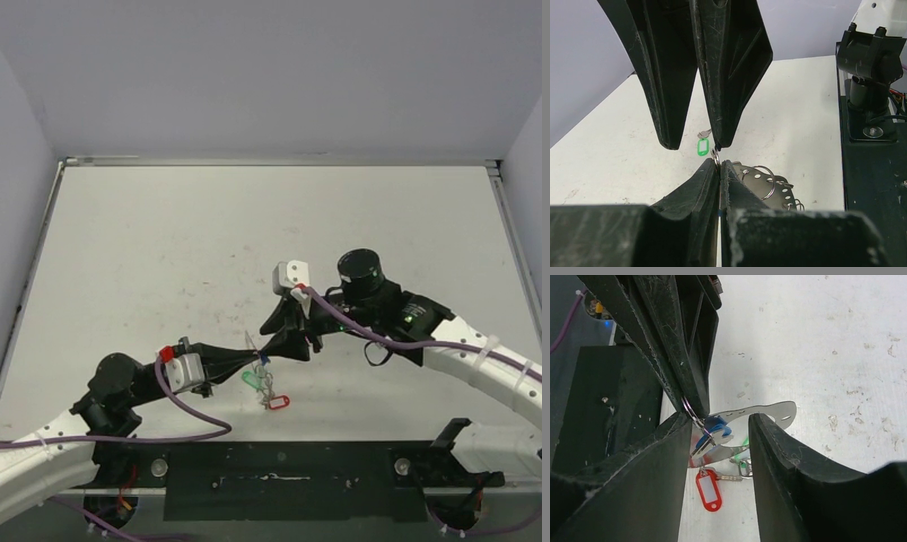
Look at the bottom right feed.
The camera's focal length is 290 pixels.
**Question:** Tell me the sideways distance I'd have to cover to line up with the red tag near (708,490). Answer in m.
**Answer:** 0.015 m left.

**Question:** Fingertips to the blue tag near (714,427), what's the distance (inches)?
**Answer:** Approximately 0.9 in.

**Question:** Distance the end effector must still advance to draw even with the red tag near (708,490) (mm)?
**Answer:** Approximately 41 mm.

